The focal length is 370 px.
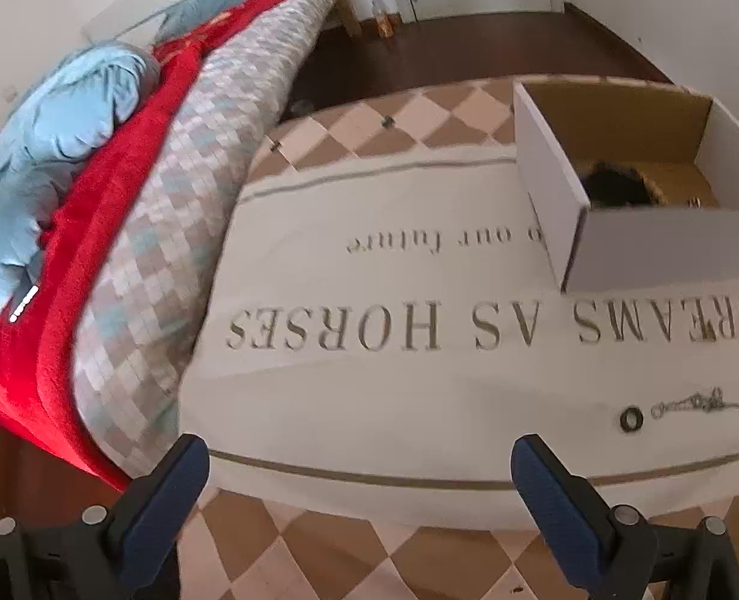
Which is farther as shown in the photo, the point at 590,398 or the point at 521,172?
the point at 521,172

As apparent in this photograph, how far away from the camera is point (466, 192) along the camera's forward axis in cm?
25.2

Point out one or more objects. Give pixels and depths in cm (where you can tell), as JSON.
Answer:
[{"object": "open cardboard box", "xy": [656, 258], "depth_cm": 15.5}, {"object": "red blanket", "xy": [73, 258], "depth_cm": 29.4}, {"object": "dark bracelet", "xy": [624, 419]}]

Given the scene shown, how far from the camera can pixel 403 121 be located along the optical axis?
1.043 feet

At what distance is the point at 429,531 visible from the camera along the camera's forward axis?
150 millimetres

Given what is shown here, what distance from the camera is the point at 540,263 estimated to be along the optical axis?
8.18 inches

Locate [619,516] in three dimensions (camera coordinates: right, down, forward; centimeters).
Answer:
(5.9, 4.8, 5.9)

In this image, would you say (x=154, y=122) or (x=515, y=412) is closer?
(x=515, y=412)

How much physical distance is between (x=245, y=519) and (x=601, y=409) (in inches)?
8.01

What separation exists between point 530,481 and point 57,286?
1.362 feet

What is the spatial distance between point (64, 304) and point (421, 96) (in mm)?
403

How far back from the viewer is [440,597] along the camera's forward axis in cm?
13.0

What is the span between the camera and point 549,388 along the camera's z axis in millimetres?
171

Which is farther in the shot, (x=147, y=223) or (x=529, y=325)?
(x=147, y=223)

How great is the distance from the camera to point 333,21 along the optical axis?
5.315ft

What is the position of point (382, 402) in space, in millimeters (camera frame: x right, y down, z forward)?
(7, 55, 192)

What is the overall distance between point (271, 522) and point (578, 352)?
0.191 meters

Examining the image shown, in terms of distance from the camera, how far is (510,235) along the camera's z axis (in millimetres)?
224
